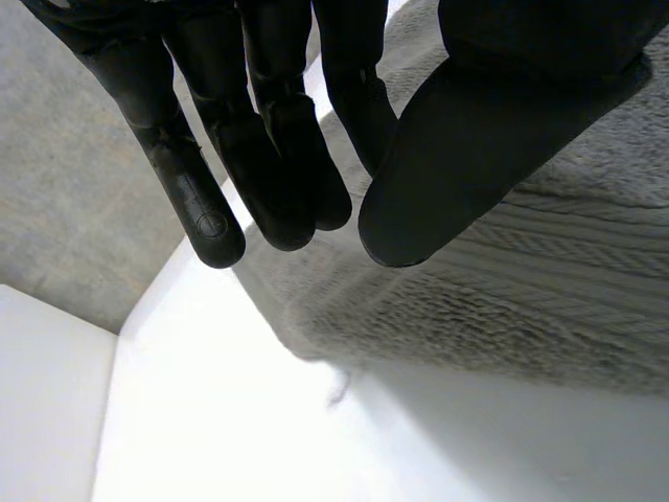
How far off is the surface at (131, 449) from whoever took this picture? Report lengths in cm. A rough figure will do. About 37 cm.
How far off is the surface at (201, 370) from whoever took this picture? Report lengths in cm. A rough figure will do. About 34 cm.
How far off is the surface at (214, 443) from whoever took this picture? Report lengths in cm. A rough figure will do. About 26 cm.
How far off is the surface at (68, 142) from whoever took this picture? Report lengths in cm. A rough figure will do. About 60 cm.
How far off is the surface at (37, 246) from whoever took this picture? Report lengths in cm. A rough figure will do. About 62 cm.
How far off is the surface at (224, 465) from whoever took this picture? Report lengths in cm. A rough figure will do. About 24 cm.
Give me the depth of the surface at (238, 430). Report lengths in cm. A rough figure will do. About 25 cm.
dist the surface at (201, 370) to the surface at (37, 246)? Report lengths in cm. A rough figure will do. About 46 cm.
